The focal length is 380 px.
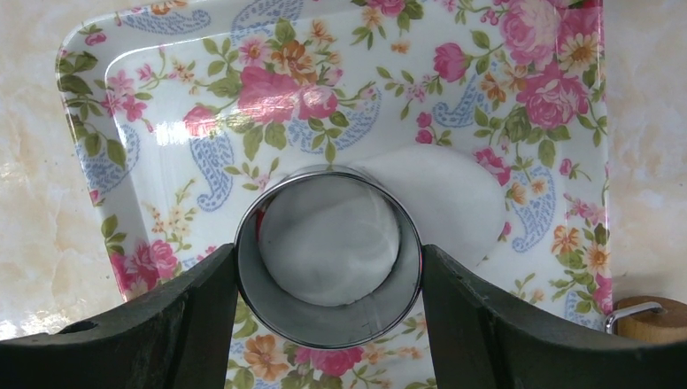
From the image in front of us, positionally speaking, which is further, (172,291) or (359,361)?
(359,361)

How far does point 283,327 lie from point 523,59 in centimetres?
15.2

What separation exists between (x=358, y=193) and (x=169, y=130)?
0.282ft

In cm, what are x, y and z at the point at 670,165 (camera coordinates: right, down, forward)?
(15.4, -1.4, 17.9)

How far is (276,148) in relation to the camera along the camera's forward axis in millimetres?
167

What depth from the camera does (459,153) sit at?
0.17 meters

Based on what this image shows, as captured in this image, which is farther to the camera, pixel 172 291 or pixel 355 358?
pixel 355 358

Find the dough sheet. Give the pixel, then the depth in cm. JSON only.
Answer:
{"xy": [459, 200], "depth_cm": 16.5}

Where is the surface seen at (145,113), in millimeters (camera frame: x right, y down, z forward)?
(-84, -34, 163)

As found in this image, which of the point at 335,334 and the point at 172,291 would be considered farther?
the point at 335,334

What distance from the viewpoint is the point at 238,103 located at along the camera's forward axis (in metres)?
0.16

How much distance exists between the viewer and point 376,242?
172mm

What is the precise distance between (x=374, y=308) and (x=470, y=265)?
0.05 m

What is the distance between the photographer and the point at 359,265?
0.571 ft

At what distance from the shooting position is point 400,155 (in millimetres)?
166

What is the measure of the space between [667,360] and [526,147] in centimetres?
14.3

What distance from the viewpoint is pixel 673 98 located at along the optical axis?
0.17m

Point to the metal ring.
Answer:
[326, 322]

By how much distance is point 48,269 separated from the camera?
6.94 inches
